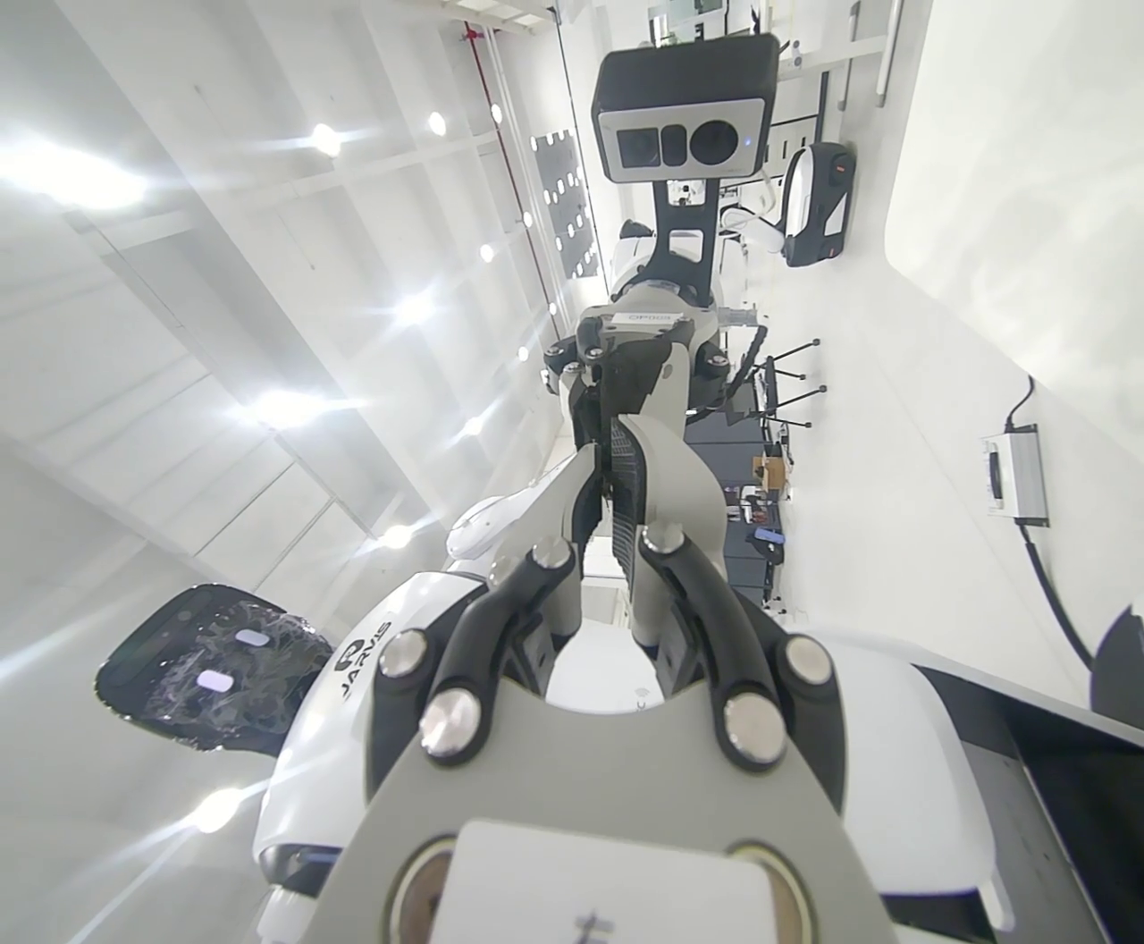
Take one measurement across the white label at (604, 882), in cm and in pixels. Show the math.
Real size: about 3.5 cm
Edge pixels: (447, 882), (768, 882)
Apparent size = 768 - 447 = 321 px
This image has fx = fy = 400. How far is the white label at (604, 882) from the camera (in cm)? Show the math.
Distance = focal length * real size / apparent size = 400 * 3.5 / 321 = 4.4 cm
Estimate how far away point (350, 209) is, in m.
4.42
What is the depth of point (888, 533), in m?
2.12
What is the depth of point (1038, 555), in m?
1.14
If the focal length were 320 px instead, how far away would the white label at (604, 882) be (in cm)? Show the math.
Distance = focal length * real size / apparent size = 320 * 3.5 / 321 = 3.5 cm
